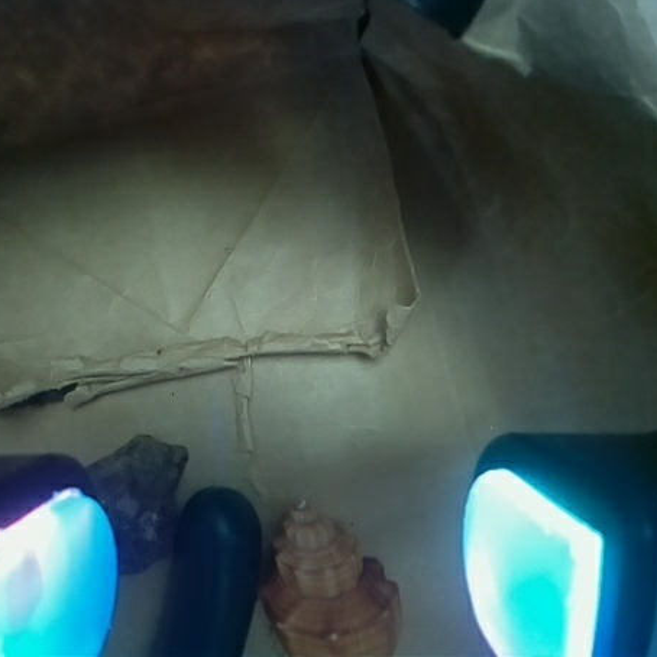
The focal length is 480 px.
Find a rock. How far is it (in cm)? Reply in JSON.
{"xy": [139, 485], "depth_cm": 12.1}
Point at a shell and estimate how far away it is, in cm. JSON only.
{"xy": [327, 588], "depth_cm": 11.2}
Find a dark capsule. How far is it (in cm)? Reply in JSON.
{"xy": [213, 570], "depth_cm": 11.6}
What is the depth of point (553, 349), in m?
0.126
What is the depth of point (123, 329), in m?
0.146
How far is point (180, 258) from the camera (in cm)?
14.8
